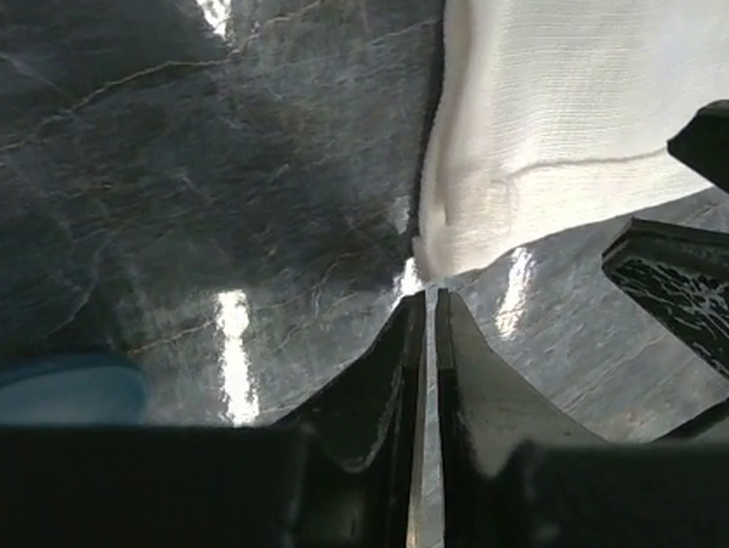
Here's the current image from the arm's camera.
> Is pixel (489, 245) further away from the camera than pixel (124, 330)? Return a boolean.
true
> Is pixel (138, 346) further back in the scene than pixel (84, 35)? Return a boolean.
true
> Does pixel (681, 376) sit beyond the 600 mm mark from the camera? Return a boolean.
false
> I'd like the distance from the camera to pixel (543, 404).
88 mm
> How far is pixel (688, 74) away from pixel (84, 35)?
134 mm
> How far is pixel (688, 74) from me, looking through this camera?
157 mm
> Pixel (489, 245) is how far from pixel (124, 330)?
77 mm
